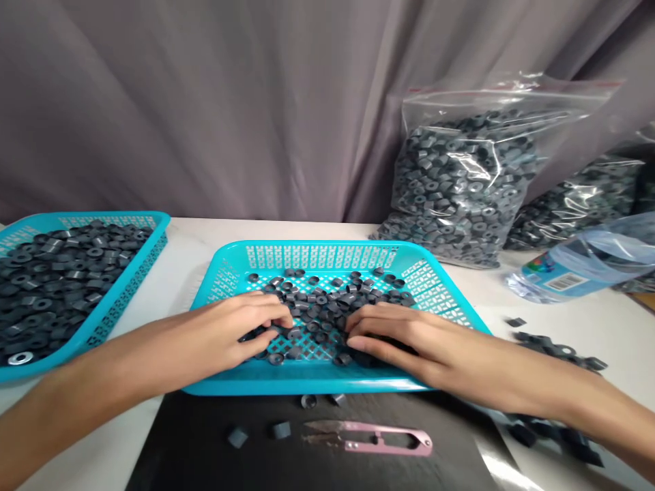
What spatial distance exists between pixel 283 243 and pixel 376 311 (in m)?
0.159

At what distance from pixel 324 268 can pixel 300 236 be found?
0.128 m

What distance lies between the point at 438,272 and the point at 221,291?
0.855 feet

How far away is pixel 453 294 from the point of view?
25.6 cm

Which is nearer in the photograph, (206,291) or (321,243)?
(206,291)

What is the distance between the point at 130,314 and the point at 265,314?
19.5 cm

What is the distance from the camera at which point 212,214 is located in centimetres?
40.6

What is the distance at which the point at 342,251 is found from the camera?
31.0cm

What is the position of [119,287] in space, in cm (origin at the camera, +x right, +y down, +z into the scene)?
(-21.9, 5.9, 20.5)

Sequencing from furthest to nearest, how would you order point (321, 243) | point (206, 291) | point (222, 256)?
point (321, 243) > point (222, 256) > point (206, 291)

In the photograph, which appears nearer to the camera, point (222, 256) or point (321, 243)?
point (222, 256)

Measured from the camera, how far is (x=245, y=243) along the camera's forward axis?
281mm

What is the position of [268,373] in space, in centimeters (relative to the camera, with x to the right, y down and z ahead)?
(-5.4, 15.4, 19.1)

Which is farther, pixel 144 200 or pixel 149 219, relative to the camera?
pixel 144 200

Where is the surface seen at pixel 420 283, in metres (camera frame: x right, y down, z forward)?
(0.120, 0.067, 0.301)

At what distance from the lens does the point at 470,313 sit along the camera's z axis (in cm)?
23.6

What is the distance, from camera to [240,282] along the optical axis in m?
0.291

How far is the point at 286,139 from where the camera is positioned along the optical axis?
28.5 centimetres

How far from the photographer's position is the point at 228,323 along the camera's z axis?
6.11 inches

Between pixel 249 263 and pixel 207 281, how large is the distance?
81 millimetres

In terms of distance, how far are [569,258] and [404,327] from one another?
0.845 feet

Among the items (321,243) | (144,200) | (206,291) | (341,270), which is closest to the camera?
(206,291)

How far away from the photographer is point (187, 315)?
0.155 metres
